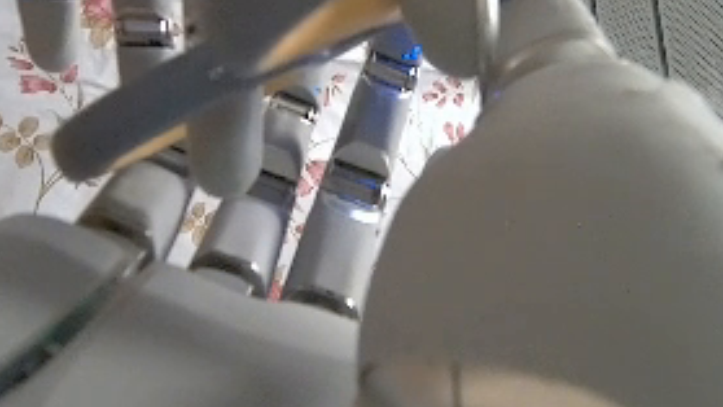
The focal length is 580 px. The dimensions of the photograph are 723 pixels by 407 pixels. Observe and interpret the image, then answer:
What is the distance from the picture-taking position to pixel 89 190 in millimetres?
578

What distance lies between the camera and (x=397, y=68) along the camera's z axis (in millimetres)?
148

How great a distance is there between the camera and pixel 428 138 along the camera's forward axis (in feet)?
2.539

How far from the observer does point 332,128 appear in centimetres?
71.1
